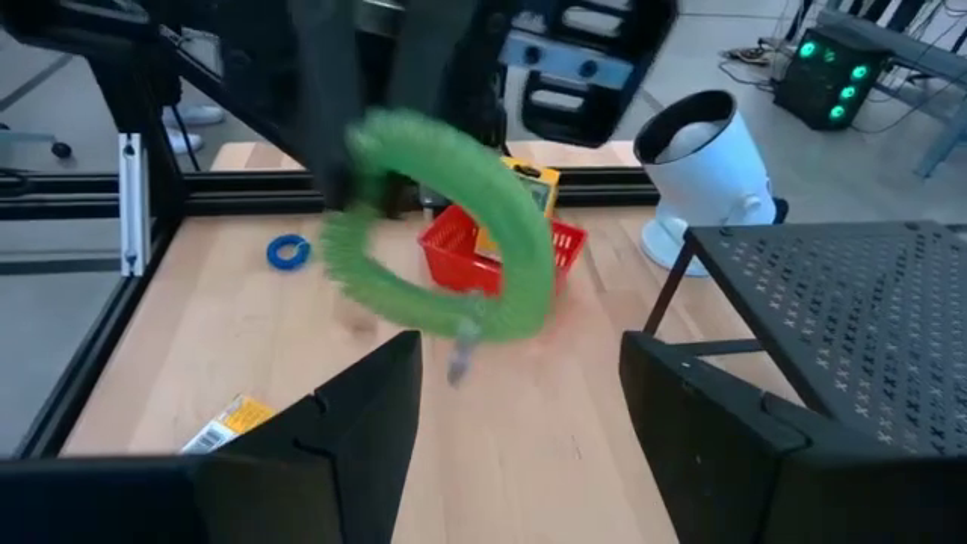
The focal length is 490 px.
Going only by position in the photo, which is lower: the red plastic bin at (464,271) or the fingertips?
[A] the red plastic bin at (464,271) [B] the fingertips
[B]
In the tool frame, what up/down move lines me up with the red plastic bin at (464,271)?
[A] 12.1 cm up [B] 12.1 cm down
[B]
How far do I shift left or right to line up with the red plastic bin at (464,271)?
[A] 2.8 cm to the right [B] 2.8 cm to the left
[B]
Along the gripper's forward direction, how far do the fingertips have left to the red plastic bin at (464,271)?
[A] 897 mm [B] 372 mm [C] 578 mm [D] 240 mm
[B]
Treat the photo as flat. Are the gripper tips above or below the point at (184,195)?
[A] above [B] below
[B]
